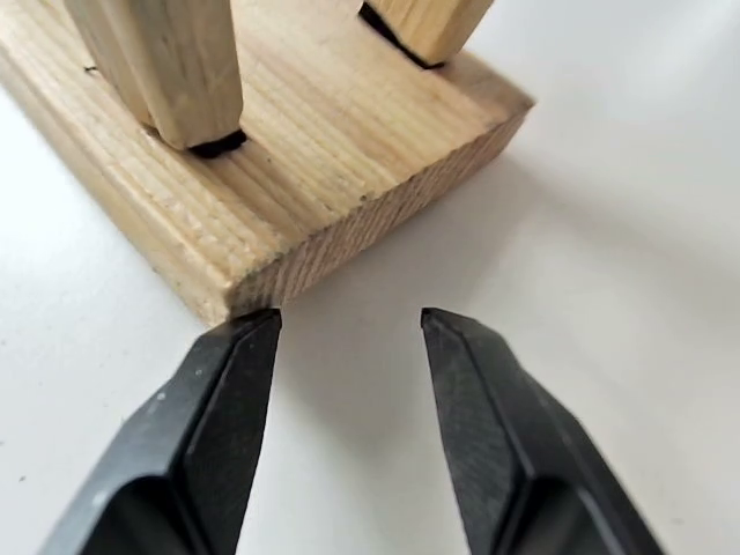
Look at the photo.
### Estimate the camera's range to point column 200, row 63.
7.6 cm

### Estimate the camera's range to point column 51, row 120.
11.1 cm

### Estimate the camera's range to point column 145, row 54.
7.0 cm

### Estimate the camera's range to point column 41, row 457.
9.3 cm

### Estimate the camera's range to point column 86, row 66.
10.7 cm

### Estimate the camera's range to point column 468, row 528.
6.7 cm

